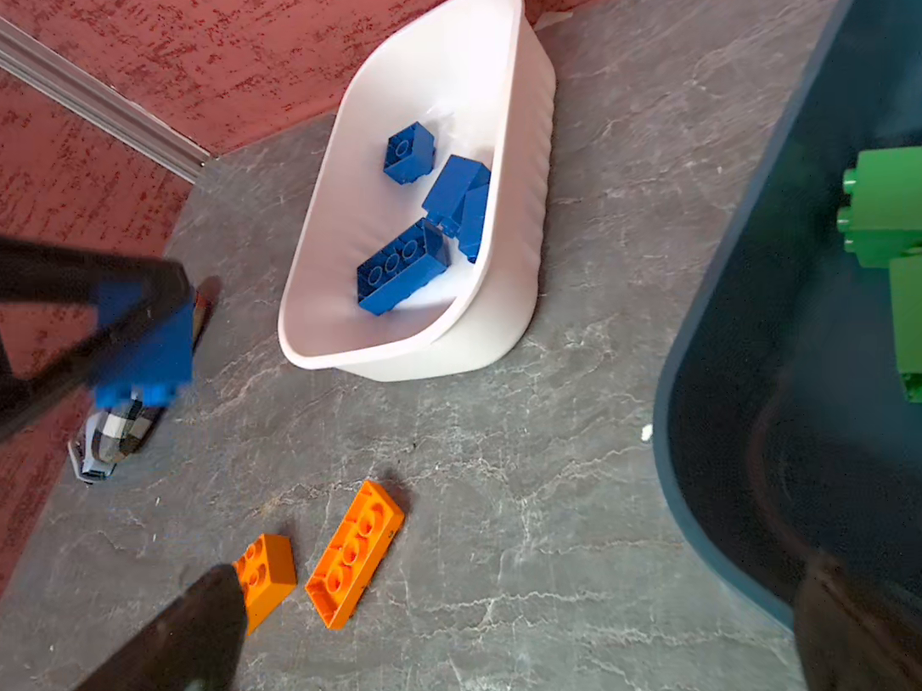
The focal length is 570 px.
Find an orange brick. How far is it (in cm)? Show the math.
Location: (372, 520)
Opposite edges: (320, 614), (387, 495)
Span in pixels = √((387 - 320)² + (614 - 495)²) = 137 px
Real span ≈ 7.0 cm
Depth = focal length · real span / span in pixels = 570 · 7.0 / 137 = 29.1 cm
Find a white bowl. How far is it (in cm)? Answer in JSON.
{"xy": [463, 71], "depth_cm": 43.5}
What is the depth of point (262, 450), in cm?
42.0
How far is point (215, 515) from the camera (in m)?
0.420
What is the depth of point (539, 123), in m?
0.351
